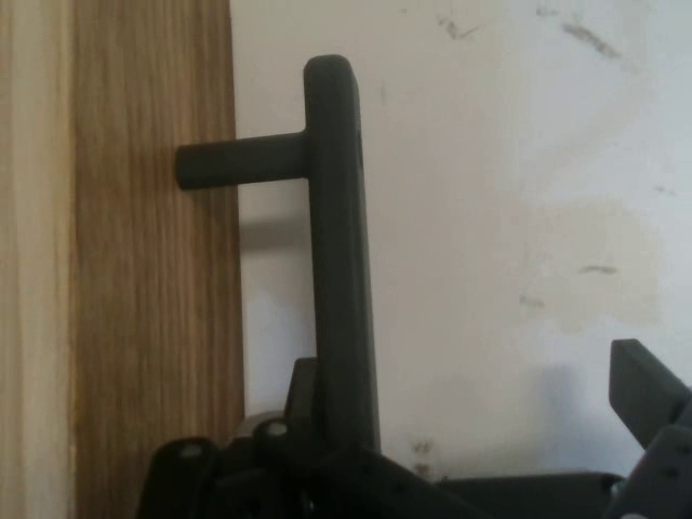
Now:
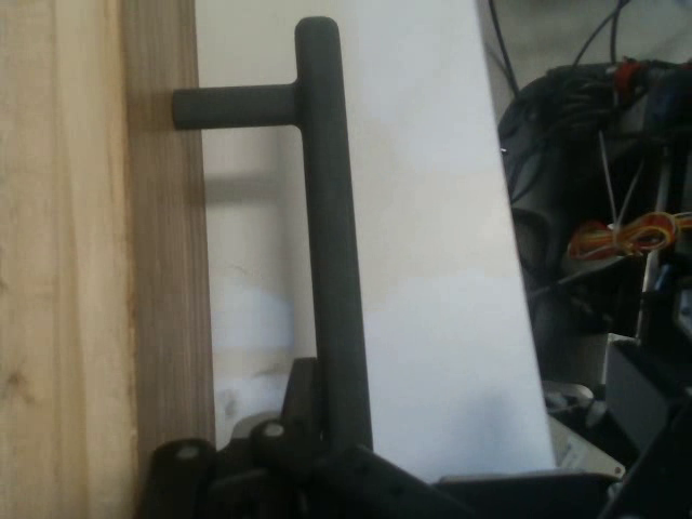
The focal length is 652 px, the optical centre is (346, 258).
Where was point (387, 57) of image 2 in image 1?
out of view
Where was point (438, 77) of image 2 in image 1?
out of view
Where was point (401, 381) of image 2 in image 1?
out of view
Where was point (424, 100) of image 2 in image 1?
out of view
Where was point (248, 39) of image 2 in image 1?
out of view
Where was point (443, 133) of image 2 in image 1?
out of view
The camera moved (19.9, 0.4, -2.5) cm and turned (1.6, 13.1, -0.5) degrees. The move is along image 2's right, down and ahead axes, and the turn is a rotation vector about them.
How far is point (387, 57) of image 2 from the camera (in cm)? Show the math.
Match in image 1: out of view, so can't triangulate
Depth ≈ 29.6 cm
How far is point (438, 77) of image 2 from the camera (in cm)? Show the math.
Match in image 1: out of view, so can't triangulate
Depth ≈ 29.4 cm
